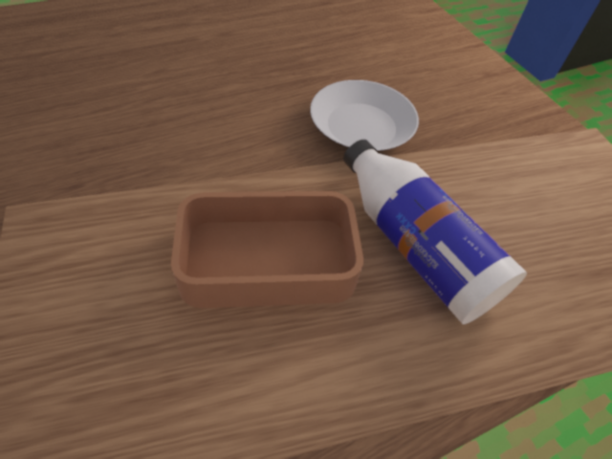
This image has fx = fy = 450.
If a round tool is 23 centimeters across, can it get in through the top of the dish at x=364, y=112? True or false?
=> False
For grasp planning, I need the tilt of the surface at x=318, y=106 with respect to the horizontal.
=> 43°
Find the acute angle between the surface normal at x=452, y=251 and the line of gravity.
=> 35°
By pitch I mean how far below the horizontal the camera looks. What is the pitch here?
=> 53°
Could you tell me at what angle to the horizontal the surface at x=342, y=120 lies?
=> 0°
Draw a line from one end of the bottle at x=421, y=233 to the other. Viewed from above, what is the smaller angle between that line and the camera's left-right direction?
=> 58°
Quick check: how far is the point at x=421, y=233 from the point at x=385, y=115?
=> 20 centimeters
